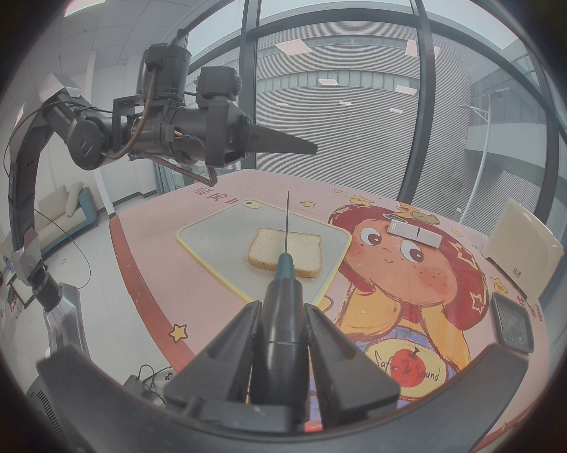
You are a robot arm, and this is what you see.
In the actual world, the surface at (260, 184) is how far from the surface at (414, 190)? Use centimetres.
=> 102.9
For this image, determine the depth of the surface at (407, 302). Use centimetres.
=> 14.3
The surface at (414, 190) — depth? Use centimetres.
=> 82.9
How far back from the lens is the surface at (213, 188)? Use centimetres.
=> 46.5
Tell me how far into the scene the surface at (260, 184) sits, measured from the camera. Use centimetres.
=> 49.7
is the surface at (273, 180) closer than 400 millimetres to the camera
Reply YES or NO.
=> NO
